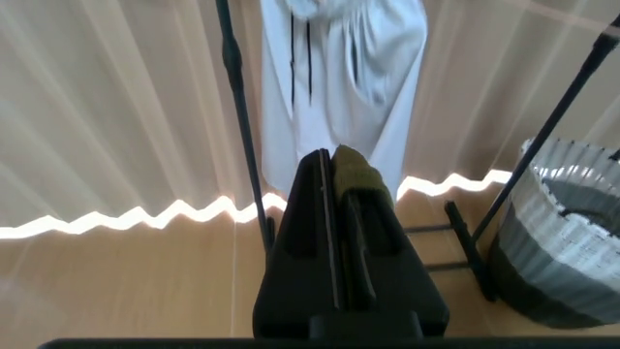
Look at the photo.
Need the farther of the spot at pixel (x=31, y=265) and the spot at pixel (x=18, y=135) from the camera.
spot at pixel (x=31, y=265)
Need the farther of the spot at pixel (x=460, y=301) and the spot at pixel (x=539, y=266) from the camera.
spot at pixel (x=460, y=301)
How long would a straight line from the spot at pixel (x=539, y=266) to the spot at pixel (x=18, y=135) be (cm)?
151
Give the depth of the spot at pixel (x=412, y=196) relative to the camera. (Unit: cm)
132
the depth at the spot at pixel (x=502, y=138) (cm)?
117
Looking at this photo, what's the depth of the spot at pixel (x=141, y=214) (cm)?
125
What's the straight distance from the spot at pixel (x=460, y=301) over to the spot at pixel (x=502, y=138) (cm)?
61
